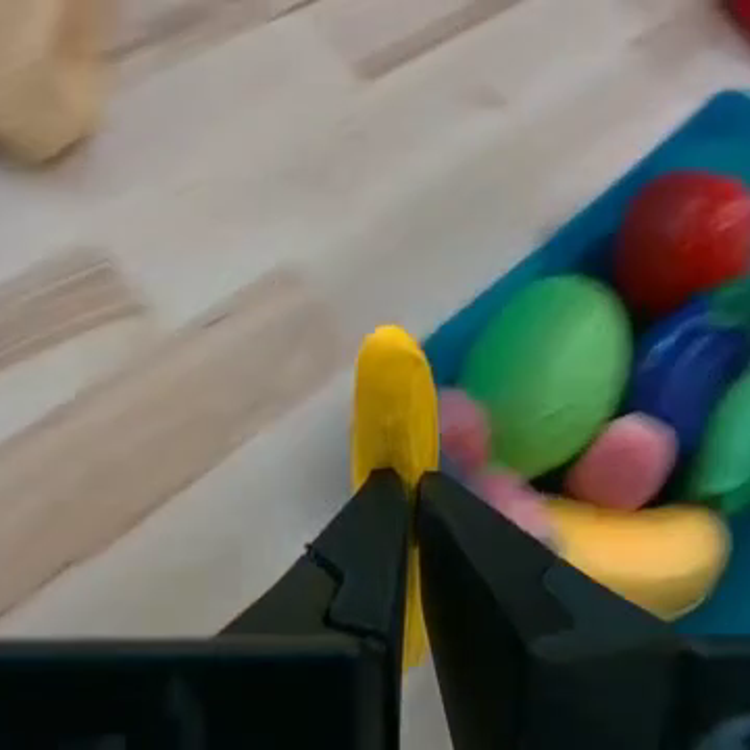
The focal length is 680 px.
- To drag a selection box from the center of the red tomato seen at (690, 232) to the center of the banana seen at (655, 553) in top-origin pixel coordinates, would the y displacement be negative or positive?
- positive
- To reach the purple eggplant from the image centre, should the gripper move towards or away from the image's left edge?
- away from
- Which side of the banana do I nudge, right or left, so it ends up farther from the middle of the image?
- left
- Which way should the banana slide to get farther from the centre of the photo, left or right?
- right
